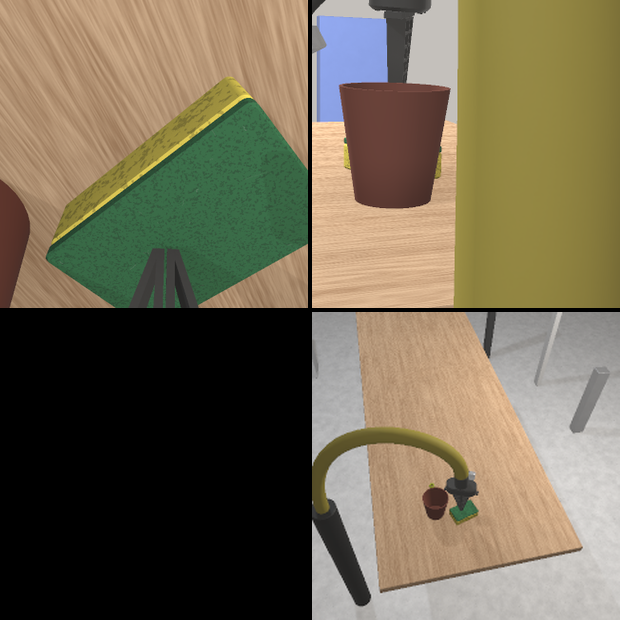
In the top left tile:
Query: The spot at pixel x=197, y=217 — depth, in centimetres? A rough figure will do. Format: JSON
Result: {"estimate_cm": 10}
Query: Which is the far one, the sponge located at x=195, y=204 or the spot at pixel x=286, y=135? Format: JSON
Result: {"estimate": "spot at pixel x=286, y=135"}
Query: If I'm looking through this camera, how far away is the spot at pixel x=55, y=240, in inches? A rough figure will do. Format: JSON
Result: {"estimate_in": 5}
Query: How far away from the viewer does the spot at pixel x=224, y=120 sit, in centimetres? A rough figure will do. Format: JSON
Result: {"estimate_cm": 9}
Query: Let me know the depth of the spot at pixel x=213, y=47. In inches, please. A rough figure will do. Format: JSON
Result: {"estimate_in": 4}
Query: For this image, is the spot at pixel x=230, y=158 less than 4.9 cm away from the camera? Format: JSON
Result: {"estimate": false}
